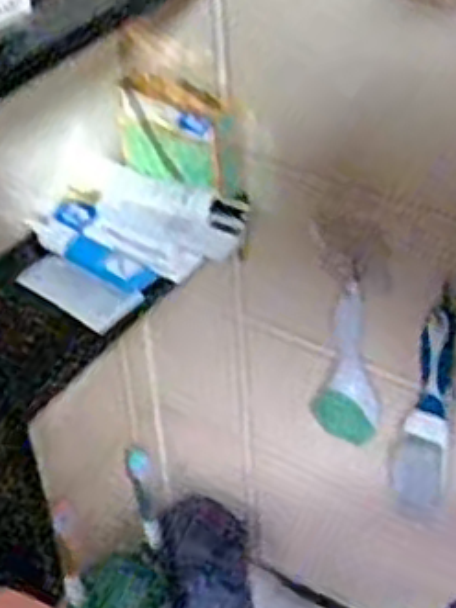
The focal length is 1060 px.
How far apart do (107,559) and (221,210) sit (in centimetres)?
38.8

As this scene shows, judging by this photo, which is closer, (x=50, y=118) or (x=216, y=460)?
(x=50, y=118)

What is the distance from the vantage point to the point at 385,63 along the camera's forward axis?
0.609 m

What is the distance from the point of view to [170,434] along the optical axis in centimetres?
94.1

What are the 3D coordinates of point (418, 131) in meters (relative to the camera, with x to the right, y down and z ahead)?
(0.115, -0.105, 0.628)

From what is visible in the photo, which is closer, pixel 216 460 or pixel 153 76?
pixel 153 76

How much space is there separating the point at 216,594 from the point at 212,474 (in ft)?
0.338

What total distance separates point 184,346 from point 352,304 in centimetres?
21.8

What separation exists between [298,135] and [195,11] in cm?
10.4

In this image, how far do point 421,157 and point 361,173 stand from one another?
0.047 m

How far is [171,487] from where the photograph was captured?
0.949 metres

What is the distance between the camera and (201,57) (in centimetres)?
69.3

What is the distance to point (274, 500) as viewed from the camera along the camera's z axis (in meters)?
0.923

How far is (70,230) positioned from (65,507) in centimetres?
31.9

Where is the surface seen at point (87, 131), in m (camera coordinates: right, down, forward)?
(-0.096, -0.119, 0.728)

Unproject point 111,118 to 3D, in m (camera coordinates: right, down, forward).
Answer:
(-0.080, -0.127, 0.726)

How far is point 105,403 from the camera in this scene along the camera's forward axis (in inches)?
36.67

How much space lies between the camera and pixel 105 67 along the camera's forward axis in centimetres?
71.8

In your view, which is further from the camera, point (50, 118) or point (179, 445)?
point (179, 445)

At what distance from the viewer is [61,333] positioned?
63.7 cm

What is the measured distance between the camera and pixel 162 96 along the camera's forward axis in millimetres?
700
